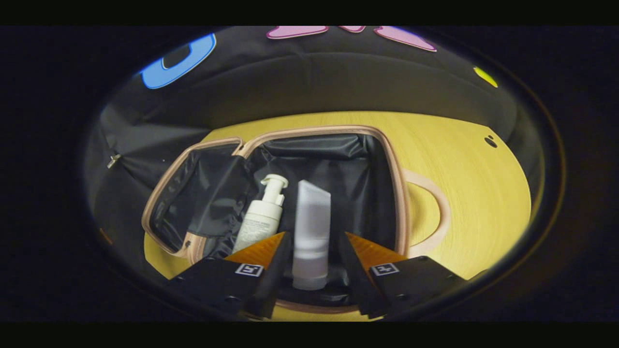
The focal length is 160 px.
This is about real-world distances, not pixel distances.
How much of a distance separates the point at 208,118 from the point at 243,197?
41.3cm

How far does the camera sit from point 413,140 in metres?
0.263

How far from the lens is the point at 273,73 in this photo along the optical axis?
275 millimetres

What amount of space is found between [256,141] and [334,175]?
15.7 cm

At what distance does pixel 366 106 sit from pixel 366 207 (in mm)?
324

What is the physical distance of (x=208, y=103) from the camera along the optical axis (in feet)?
1.161

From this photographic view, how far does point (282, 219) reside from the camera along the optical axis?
199 mm

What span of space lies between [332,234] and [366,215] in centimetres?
4.7

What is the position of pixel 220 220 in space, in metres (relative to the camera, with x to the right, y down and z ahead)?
(-0.126, 0.068, 0.184)

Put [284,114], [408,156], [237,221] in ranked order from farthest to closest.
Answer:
[284,114] → [408,156] → [237,221]

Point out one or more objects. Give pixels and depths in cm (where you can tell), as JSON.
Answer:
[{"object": "pink-rimmed suitcase", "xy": [315, 130], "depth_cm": 23.8}, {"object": "white tube", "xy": [311, 227]}, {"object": "table", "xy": [474, 183]}, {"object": "white pump bottle", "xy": [261, 220], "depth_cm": 17.5}]

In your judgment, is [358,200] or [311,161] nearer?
[358,200]

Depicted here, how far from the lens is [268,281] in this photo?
0.208ft

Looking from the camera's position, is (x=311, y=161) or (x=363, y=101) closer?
(x=311, y=161)

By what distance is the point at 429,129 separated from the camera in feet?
0.899

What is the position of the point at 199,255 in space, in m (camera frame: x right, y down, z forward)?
(-0.144, 0.115, 0.138)

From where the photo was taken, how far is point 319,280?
11.6 centimetres

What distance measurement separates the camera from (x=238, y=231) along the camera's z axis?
0.194 m
